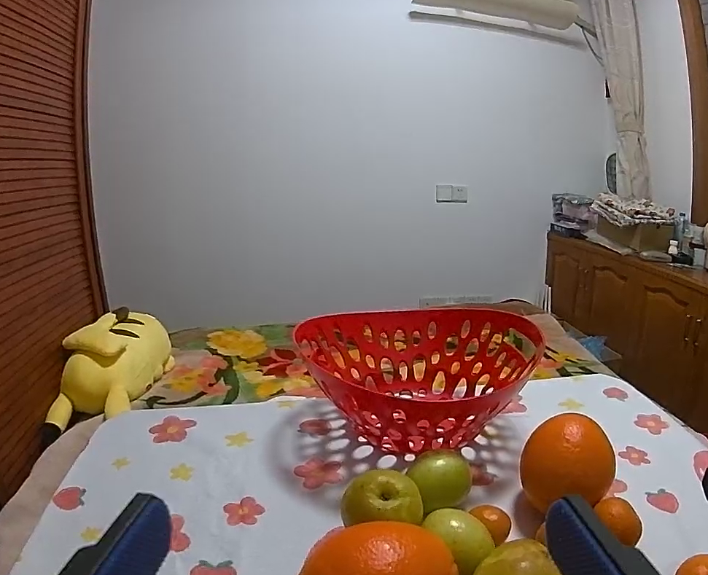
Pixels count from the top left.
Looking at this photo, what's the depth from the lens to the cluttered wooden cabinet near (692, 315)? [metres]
Somewhere near 1.32 metres.
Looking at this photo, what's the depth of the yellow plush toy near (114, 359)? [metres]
Somewhere near 0.95 metres.
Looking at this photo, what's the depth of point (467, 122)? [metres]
Somewhere near 2.23 metres.
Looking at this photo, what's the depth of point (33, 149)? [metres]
Somewhere near 0.86 metres.
